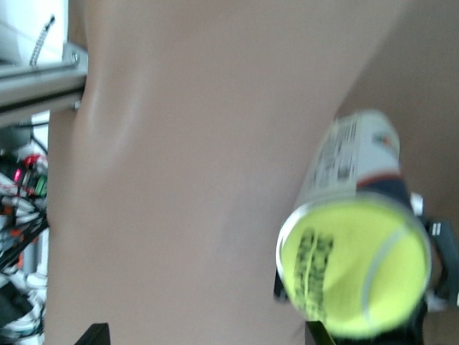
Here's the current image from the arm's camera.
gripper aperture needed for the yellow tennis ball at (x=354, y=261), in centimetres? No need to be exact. My estimate is 7 centimetres.
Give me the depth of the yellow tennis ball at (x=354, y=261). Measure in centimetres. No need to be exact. Estimated at 15 centimetres.
